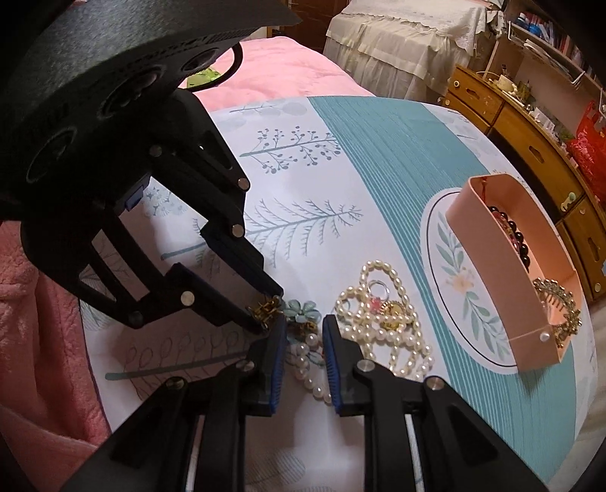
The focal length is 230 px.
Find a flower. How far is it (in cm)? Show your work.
Location: (297, 313)
Endpoints: (281, 310), (319, 312)
Span in pixels = sqrt((319 - 281)^2 + (312 - 310)^2) = 38 px
Actual span: about 2.4 cm
Depth = focal length * actual span / span in pixels = 230 * 2.4 / 38 = 14.5 cm
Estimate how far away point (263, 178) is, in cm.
19.6
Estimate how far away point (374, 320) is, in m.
0.139
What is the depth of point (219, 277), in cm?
15.0
